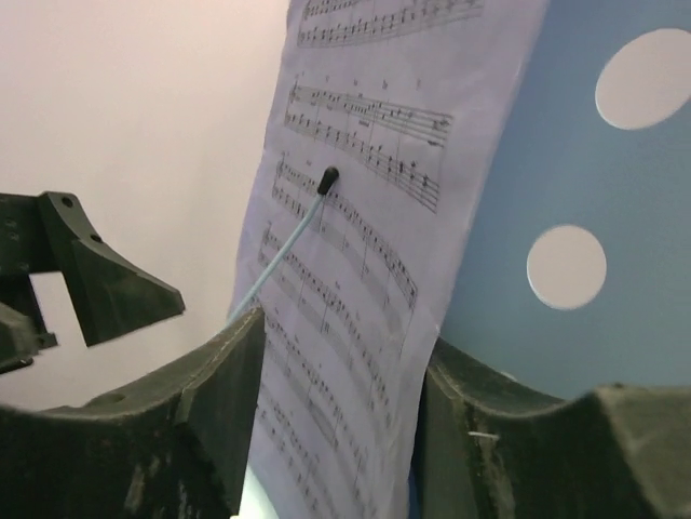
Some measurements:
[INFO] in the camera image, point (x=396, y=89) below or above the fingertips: Above.
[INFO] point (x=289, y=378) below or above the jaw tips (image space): Below.
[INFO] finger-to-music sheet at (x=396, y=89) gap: 3.2 inches.
